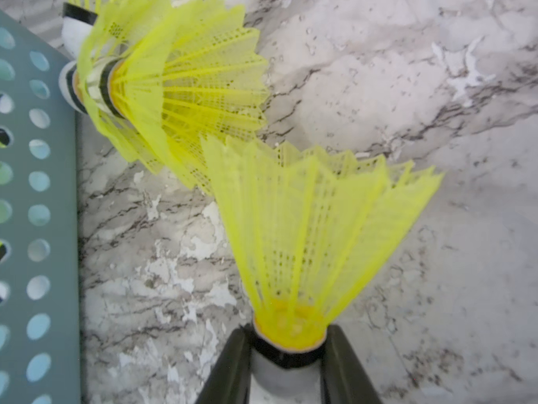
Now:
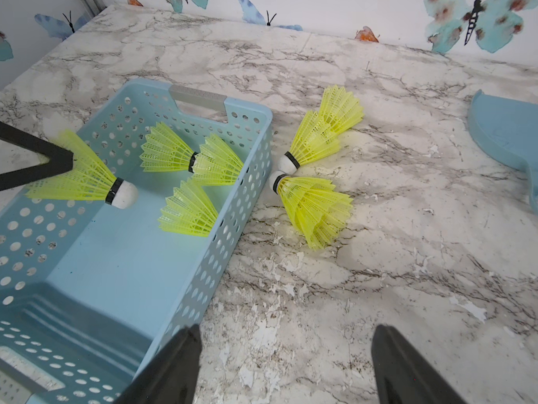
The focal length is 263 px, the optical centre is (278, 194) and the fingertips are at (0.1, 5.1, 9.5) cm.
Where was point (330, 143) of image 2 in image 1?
out of view
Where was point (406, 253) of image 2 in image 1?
[420, 68]
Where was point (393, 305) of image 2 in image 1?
[444, 197]
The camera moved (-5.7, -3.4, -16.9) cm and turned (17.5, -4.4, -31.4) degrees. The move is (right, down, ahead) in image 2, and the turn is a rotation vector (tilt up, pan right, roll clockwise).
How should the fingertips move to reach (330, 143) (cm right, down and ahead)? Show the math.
Match in image 1: out of view, so can't triangulate
Depth ≈ 32.3 cm
Right of the camera ≈ 6.3 cm
Down from the camera ≈ -5.8 cm
From the fingertips = (right, down, depth) - fingertips = (6.3, -5.8, 32.3) - (0.1, 5.1, 9.5) = (6.2, -10.9, 22.8) cm
Between the fingers? no
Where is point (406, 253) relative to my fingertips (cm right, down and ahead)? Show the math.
Match in image 1: (420, 68)
Lens distortion: small
Without the rotation = (420, 68) rotated by (-17.5, 4.4, 31.4) degrees = (463, 244)
Disparity in x = 463 - 406 = 57 px
Pixels from centre = 463 - 278 = 185 px
Depth = (focal length * move right - pixels from centre * move ahead) / disparity = (263 * (-5.7) - 185 * (-16.9)) / 57 = (-1499.1 - (-3126.5)) / 57 = 1627.4 / 57 = 28.6 cm
Right of the camera ≈ 13.8 cm
Down from the camera ≈ 5.9 cm
From the fingertips = (right, down, depth) - fingertips = (13.8, 5.9, 28.6) - (0.1, 5.1, 9.5) = (13.7, 0.8, 19.1) cm
Between the fingers? no
